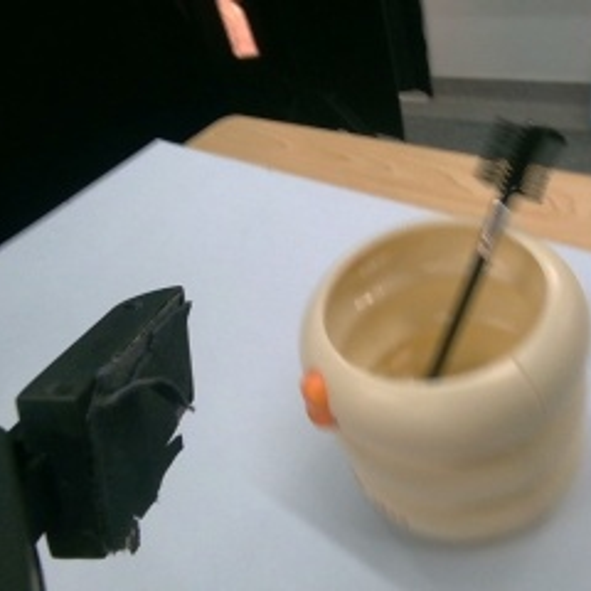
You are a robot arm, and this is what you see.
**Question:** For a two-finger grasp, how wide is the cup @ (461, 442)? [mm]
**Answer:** 92 mm.

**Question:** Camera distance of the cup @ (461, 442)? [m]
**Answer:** 0.163 m.

